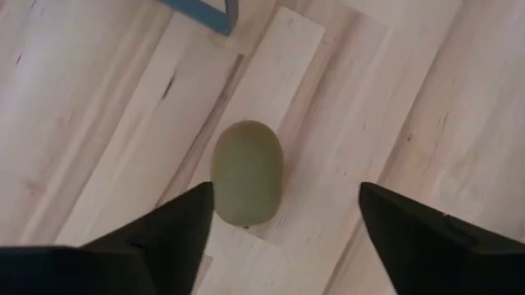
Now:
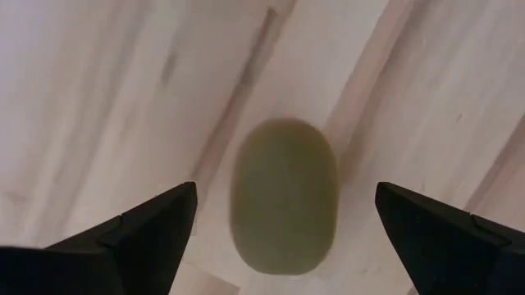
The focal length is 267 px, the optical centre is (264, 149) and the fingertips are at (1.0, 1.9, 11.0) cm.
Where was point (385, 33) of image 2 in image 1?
[314, 72]
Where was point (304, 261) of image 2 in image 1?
[261, 215]
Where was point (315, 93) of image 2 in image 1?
[270, 108]
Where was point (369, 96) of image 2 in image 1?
[305, 112]
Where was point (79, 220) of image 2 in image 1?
[83, 206]
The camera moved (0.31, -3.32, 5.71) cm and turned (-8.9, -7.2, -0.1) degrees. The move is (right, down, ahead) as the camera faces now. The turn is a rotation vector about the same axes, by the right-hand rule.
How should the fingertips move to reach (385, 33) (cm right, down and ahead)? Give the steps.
In image 1: (314, 72)
Lens distortion: small
Without the rotation = (314, 72) rotated by (8.9, 7.2, 0.1) degrees = (354, 21)
Shift in x = 354 - 385 = -31 px
Pixels from centre = 354 - 264 = 90 px
Depth = (focal length * move right - pixels from centre * move ahead) / shift = (267 * 0.31 - 90 * 5.71) / (-31) = (82.77 - 513.9) / (-31) = -431.13 / (-31) = 13.9 cm
Right of the camera: about 6.4 cm
Down from the camera: about -6.2 cm
From the fingertips = (right, down, depth) - fingertips = (6.4, -6.2, 13.9) - (1.0, 1.9, 11.0) = (5.4, -8.1, 2.9) cm
Between the fingers? no
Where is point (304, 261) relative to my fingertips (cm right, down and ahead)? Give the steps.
In image 1: (261, 215)
Lens distortion: small
Without the rotation = (261, 215) rotated by (8.9, 7.2, 0.1) degrees = (294, 173)
Shift in y = 173 - 261 = -88 px
Pixels from centre = 173 - 149 = 24 px
Depth = (focal length * move down - pixels from centre * move ahead) / shift = (267 * (-3.32) - 24 * 5.71) / (-88) = (-886.44 - 137.04) / (-88) = -1023.48 / (-88) = 11.6 cm
Right of the camera = (x - centre x) * depth / focal length = (304 - 264) * 11.6 / 267 = 1.7 cm
Down from the camera = (y - centre y) * depth / focal length = (261 - 149) * 11.6 / 267 = 4.9 cm
From the fingertips = (right, down, depth) - fingertips = (1.7, 4.9, 11.6) - (1.0, 1.9, 11.0) = (0.7, 3.0, 0.6) cm
Between the fingers? no
